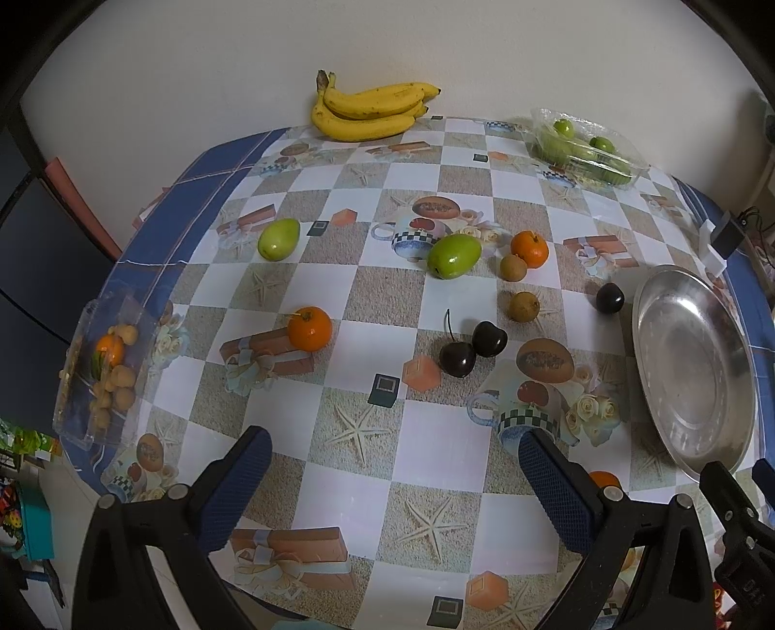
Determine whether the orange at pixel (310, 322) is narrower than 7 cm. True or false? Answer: true
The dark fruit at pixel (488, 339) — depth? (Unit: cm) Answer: 21.5 cm
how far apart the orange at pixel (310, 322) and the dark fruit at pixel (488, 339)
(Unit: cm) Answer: 13.7 cm
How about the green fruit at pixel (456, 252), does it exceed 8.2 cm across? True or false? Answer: false
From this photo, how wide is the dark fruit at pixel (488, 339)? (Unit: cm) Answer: 2.6 cm
